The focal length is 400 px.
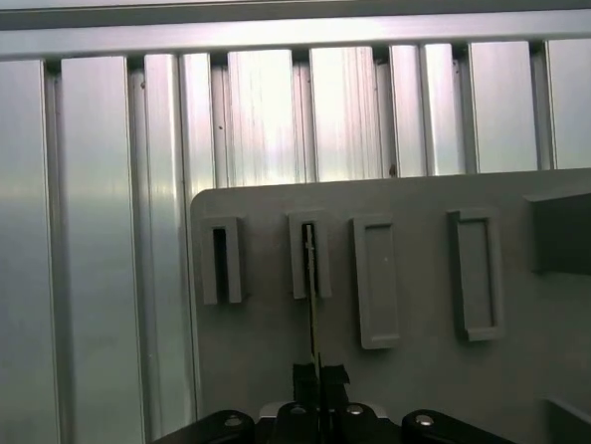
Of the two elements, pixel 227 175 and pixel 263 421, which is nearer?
pixel 263 421

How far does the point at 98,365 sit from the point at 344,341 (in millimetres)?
116

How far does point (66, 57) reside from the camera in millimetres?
190

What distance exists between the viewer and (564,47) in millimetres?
200

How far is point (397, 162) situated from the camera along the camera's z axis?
0.635 ft

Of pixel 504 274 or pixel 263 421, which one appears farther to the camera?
pixel 504 274

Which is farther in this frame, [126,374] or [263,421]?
[126,374]

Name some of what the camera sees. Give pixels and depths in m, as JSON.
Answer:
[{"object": "slotted holder block", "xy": [322, 230], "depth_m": 0.165}, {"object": "grey plate", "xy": [424, 385], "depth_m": 0.181}]

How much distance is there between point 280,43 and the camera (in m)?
0.194

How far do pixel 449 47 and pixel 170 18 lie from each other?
139 mm

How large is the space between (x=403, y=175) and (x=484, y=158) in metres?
0.042

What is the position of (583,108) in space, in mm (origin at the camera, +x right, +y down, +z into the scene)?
(145, -58, 199)

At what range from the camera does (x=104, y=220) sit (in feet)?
0.612

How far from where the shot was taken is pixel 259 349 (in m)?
0.179

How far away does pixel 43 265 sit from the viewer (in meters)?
0.184

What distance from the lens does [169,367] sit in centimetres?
18.4

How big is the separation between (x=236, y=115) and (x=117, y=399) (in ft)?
0.481

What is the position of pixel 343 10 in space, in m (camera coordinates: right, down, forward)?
(0.024, -0.105, 0.197)
